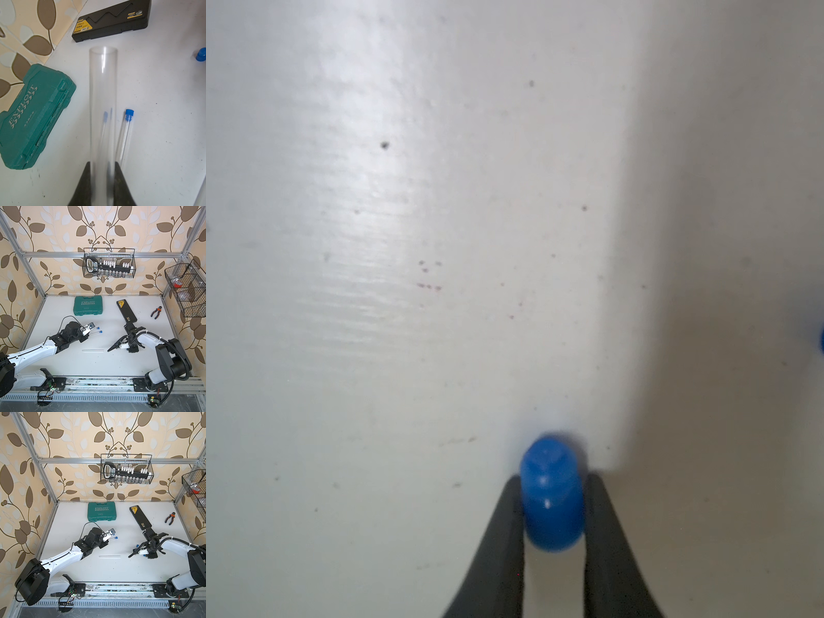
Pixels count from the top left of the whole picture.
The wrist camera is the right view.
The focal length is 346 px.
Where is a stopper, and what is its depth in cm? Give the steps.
Pixel: (551, 500)
Edges: (521, 495), (583, 490)
Size in pixels = sqrt((583 - 521)**2 + (495 - 490)**2) = 62 px
Actual size ~ 1.5 cm
Distance from the camera = focal length * actual size / size in pixels = 346 * 1.5 / 62 = 8.4 cm
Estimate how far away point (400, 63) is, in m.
0.06
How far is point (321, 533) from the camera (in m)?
0.10
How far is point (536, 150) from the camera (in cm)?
6.7
